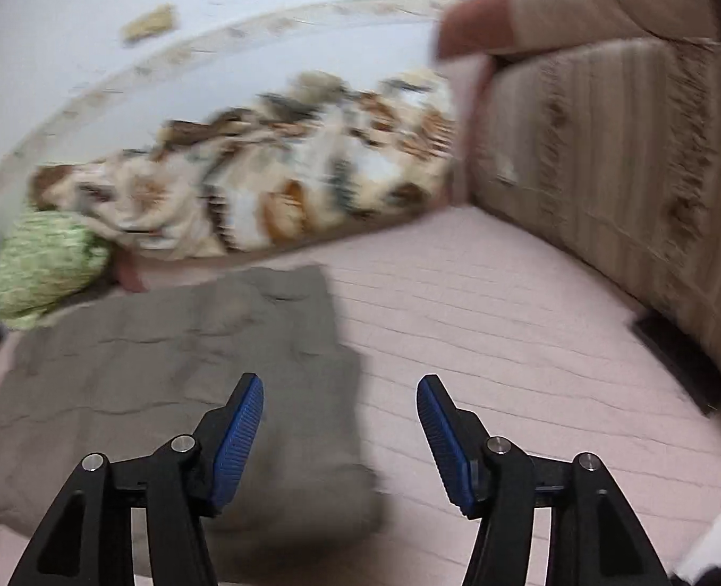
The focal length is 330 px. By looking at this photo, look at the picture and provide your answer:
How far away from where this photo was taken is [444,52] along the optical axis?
2.310 ft

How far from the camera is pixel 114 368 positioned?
0.218m

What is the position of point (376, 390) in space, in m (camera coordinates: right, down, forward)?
(0.016, 0.092, 0.303)

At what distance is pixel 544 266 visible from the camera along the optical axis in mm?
428

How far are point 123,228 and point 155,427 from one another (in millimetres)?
559

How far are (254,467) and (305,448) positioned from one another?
0.107ft

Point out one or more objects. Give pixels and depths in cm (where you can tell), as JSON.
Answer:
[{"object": "green pillow", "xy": [44, 263]}, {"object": "patterned blanket", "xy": [291, 178], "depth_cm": 59.3}, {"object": "pink bed", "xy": [504, 342], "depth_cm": 31.9}]

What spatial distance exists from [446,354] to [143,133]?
0.979 metres

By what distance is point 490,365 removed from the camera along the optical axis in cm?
29.8

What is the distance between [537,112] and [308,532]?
23.35 inches

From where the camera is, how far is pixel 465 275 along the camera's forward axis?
44.5cm

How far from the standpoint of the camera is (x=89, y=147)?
68.7 cm

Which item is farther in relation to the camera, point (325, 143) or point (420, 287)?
point (325, 143)

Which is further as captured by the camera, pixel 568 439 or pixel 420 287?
pixel 420 287

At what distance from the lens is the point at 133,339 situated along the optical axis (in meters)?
0.256

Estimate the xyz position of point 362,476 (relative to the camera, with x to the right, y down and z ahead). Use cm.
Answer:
(0.2, 10.5, 16.7)

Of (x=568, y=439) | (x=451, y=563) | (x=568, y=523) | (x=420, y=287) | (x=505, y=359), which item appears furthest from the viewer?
(x=420, y=287)

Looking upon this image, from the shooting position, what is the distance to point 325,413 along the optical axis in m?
0.195
